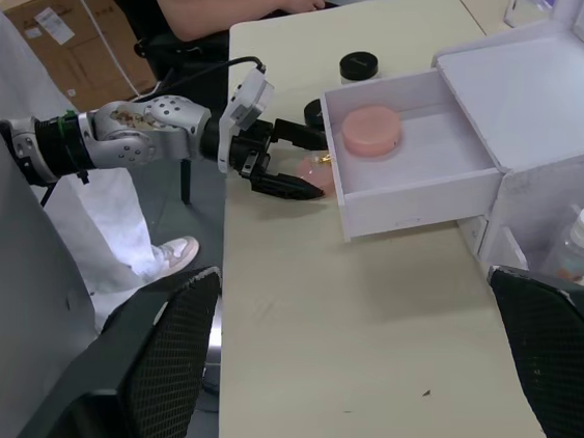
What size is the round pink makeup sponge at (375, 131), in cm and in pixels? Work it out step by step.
True size: about 5.2 cm
Opposite edges: (342, 131), (400, 131)
Size in pixels = 400 - 342 = 58 px
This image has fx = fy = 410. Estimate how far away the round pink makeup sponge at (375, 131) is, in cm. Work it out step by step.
Depth = focal length * true size / size in pixels = 410 * 5.2 / 58 = 36.8 cm
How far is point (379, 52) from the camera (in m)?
0.598
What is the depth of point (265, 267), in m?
0.393
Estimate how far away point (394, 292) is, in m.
0.364
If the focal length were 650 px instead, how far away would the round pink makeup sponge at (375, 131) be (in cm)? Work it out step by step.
Depth = focal length * true size / size in pixels = 650 * 5.2 / 58 = 58.3 cm
